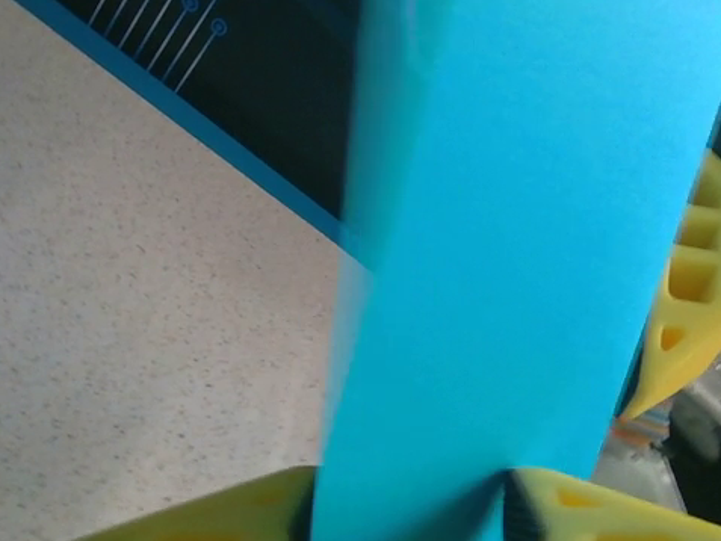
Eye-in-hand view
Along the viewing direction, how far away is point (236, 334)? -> 50.8 centimetres.
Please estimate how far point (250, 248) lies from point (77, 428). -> 26.5 centimetres.
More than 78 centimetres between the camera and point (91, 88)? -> No.
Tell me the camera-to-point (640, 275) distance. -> 9.0 centimetres.
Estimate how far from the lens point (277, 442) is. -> 46.2 centimetres.
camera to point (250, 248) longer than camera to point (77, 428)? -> Yes.
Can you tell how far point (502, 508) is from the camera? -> 9.1 centimetres.
